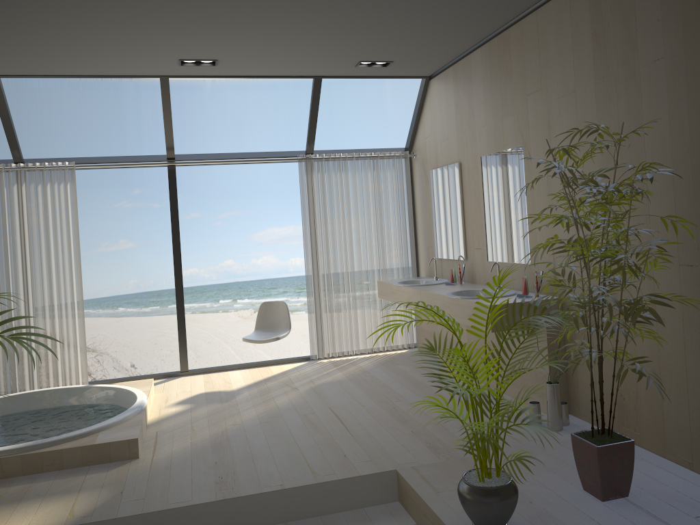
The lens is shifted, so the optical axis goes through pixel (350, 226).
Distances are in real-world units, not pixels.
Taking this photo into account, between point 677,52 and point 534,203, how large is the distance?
4.92 feet

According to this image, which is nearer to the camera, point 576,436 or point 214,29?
point 576,436

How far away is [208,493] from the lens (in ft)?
10.3

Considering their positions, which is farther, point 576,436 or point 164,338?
point 164,338

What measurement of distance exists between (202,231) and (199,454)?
1267 cm

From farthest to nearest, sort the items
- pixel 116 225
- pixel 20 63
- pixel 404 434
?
pixel 116 225, pixel 20 63, pixel 404 434

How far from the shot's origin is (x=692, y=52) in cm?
288

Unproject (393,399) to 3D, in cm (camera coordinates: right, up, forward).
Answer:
(33, -132, 462)

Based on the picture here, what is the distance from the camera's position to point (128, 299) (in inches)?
602

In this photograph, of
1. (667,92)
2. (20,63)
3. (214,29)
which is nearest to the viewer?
(667,92)

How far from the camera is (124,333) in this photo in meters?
15.2

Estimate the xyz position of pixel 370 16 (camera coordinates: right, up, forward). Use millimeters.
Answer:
(137, 1427, 4109)

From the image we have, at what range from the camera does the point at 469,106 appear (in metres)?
5.14

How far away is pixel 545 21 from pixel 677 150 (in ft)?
4.72

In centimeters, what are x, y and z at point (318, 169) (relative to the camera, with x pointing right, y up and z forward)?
(-32, 57, 616)

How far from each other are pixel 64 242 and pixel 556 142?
432 cm

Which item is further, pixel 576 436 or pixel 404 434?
pixel 404 434

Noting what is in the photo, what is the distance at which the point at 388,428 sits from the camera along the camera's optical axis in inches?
156

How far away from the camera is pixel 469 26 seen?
4.46 m

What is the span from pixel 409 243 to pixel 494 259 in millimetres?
1628

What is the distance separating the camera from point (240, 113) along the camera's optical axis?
53.2 ft

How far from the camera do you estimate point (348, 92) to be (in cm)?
1645

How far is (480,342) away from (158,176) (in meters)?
12.5
